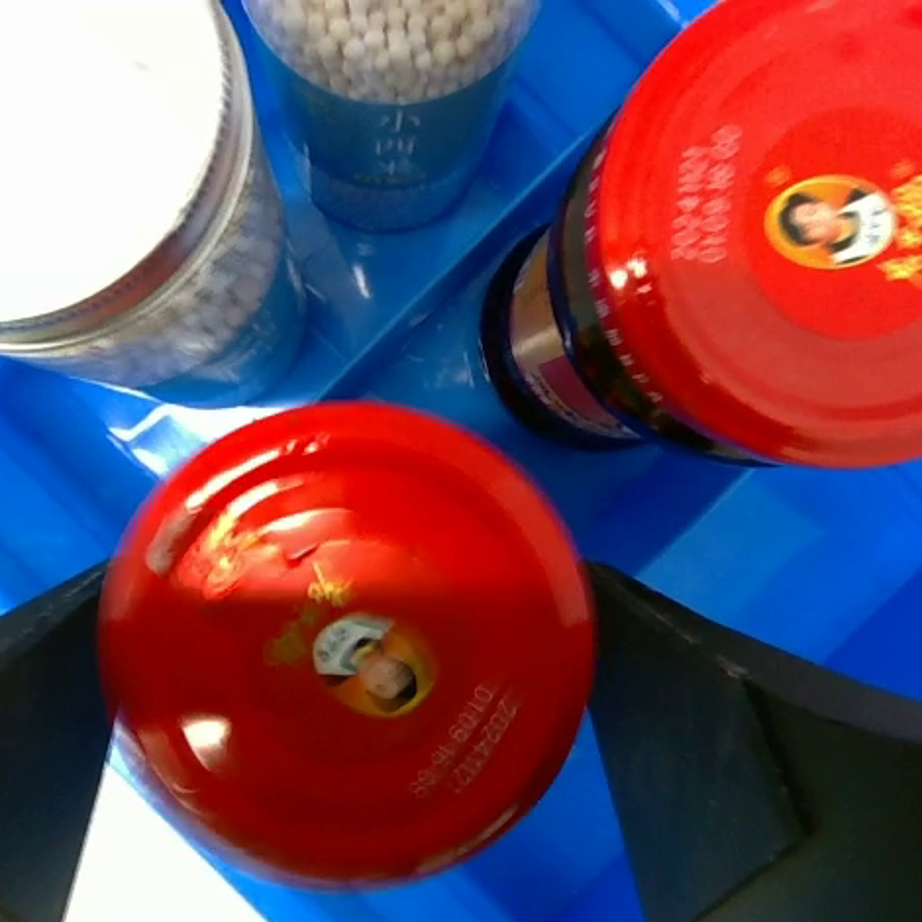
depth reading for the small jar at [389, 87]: 13.9 cm
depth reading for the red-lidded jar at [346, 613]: 9.7 cm
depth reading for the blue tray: 20.7 cm
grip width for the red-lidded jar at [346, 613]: 6.5 cm
